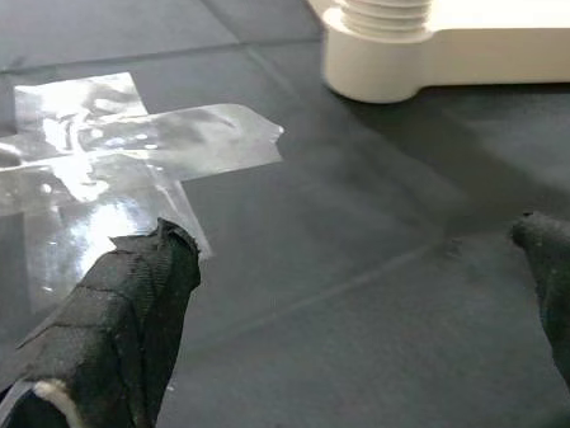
What is the true 3D distance from the spot at column 470, row 221 to the spot at column 409, row 281? Measure in millimeters. Number only.
Answer: 45
What is the true 3D distance from the spot at column 253, row 310 to the spot at column 538, row 135? Measure in millimeters. Number only.
Answer: 180
For this image, determine the depth of the spot at column 61, row 274. Measure in millimeters. Number only.
Answer: 177
Which of these is closer to the viewer: the spot at column 470, row 221 or the spot at column 418, row 107?
Answer: spot at column 470, row 221
How far apart, point to point, are the spot at column 551, row 121 and the spot at column 61, row 274? Measure in millimeters. Number only.
Answer: 245
